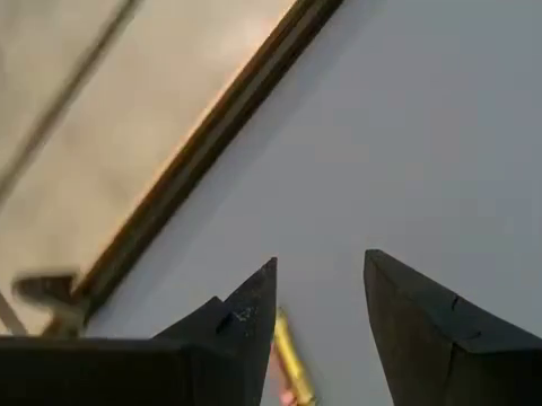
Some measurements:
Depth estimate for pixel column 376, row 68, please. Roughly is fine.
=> 0.25 m.
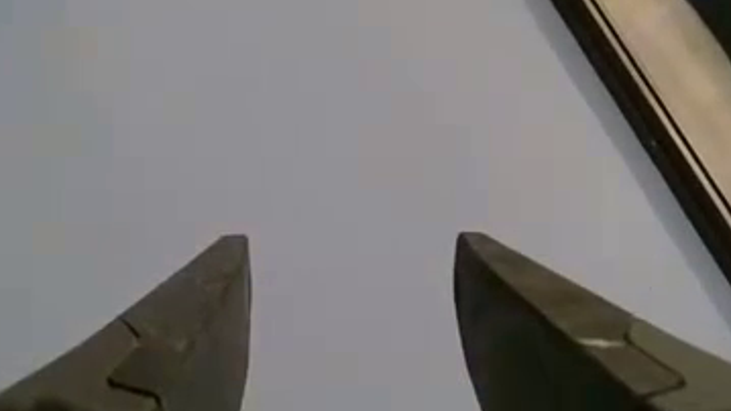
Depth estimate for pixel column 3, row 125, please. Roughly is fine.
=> 0.22 m.
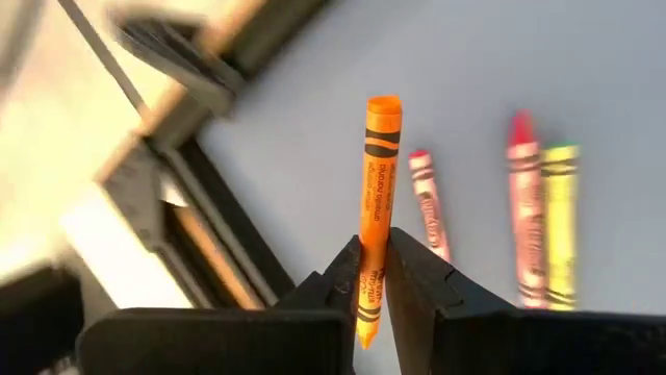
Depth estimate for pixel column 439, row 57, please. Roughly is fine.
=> 0.15 m.
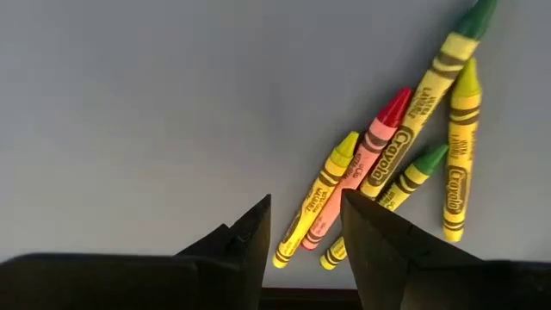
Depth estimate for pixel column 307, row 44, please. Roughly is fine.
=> 0.09 m.
